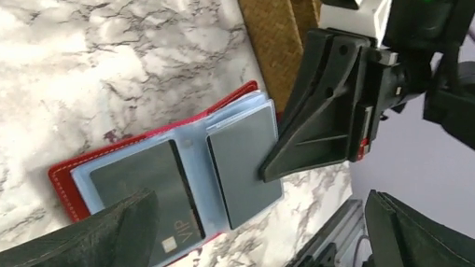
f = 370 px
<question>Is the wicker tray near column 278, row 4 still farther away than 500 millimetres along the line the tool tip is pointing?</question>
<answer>no</answer>
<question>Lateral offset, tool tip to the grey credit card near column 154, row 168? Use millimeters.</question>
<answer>left: 72</answer>
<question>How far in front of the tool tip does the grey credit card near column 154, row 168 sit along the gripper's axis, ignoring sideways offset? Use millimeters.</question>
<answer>60</answer>
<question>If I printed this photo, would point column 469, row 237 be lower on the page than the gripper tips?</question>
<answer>yes</answer>
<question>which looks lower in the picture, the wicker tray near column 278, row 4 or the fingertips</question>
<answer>the fingertips</answer>
